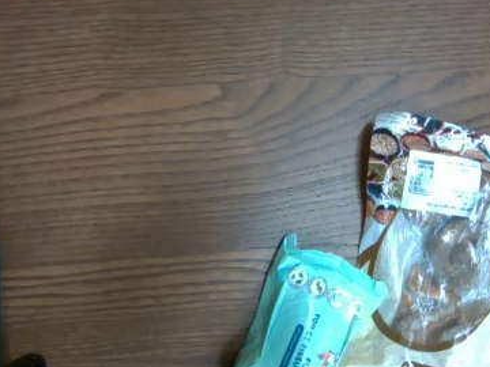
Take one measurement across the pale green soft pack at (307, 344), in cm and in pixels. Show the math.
Physical size ≈ 6.3 cm
Opposite edges: (253, 320), (338, 358)
Size in pixels = √((338 - 253)² + (358 - 320)²) = 93 px
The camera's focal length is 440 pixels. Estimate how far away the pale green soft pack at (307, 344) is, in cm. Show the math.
Depth = focal length × physical size / size in pixels = 440 × 6.3 / 93 = 29.8 cm
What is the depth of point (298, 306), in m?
0.294
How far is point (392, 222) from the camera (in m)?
0.306
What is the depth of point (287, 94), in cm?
32.5
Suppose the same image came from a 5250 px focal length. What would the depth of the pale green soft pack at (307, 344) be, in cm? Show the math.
Depth = focal length × physical size / size in pixels = 5250 × 6.3 / 93 = 355.6 cm
